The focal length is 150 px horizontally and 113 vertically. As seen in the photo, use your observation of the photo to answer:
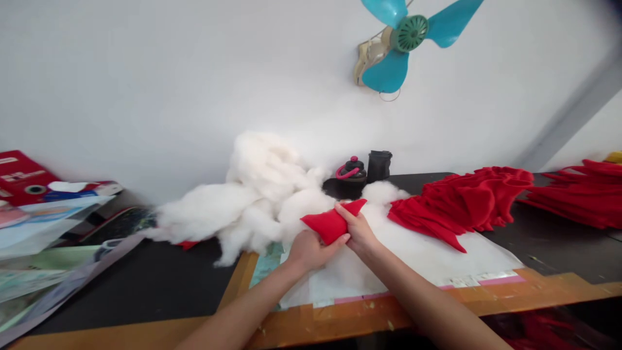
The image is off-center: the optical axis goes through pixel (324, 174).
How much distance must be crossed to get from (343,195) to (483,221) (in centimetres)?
45.7

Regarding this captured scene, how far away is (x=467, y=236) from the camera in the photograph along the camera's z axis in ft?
1.345

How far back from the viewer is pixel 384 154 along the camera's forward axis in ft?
1.890

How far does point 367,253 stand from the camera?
0.279 metres

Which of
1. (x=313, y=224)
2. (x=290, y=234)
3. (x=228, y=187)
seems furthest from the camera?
(x=228, y=187)

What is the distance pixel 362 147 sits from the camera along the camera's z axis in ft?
2.116

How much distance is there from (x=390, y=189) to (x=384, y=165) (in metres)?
0.145

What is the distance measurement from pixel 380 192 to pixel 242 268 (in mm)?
451

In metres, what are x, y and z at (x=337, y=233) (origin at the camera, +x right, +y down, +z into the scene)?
(0.024, 0.146, 0.288)

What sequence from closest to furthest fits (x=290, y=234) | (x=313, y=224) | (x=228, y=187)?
(x=313, y=224), (x=290, y=234), (x=228, y=187)

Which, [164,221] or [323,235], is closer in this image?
[323,235]

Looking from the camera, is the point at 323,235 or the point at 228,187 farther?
the point at 228,187

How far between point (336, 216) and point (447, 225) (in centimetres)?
31.4

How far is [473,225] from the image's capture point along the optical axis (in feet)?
1.265

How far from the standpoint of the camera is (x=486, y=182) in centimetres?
33.7

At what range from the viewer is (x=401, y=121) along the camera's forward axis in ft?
1.966

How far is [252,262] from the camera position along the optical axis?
0.345 meters

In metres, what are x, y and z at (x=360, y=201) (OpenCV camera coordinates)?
(0.081, 0.079, 0.348)

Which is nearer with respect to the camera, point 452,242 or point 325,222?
point 325,222

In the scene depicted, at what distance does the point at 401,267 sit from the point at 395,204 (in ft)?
0.816

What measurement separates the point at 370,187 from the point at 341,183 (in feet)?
0.651

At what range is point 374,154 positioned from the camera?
0.589m

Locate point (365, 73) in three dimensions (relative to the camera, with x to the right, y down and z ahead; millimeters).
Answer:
(97, -318, 362)
